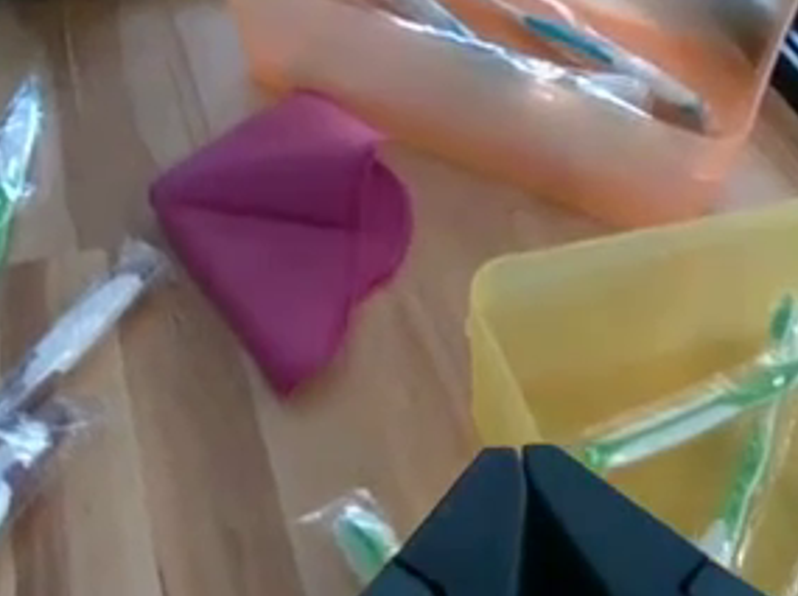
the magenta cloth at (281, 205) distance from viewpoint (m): 0.383
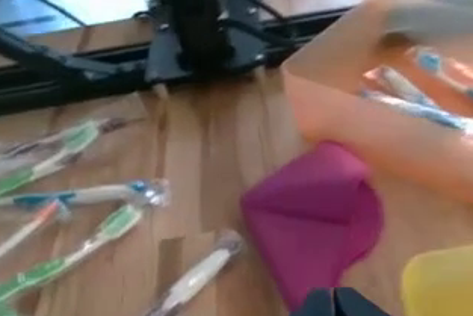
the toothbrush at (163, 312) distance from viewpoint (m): 0.328
